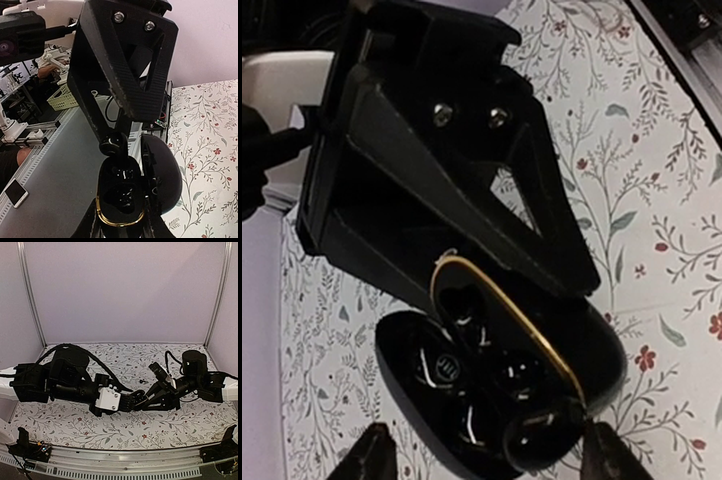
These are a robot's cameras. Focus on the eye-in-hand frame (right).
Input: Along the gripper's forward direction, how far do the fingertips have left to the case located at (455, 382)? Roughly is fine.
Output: 2 centimeters
